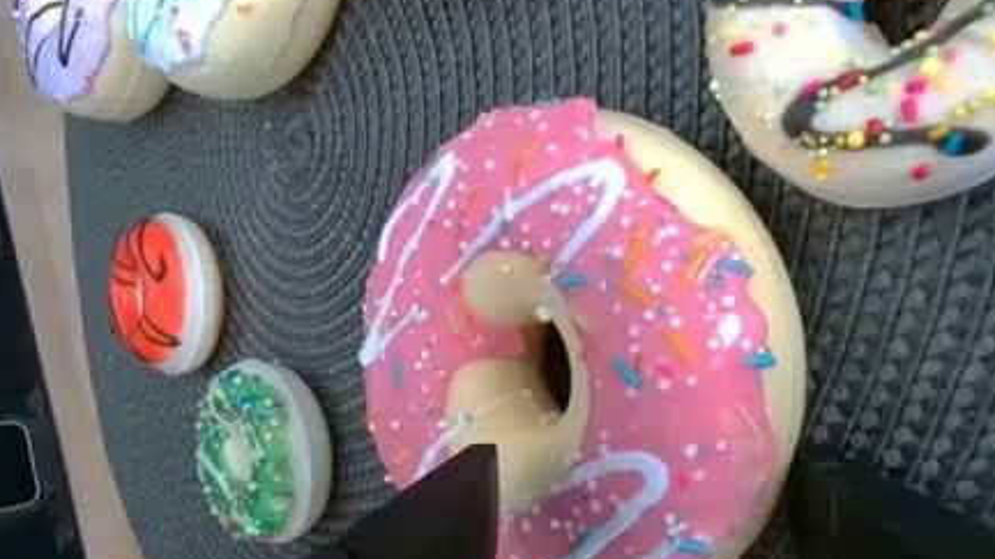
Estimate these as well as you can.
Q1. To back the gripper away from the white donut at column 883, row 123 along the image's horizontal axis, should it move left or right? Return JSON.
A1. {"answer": "left"}

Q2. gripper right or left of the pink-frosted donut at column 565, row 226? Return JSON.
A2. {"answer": "right"}

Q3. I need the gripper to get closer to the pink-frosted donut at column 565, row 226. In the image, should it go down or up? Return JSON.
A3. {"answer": "up"}

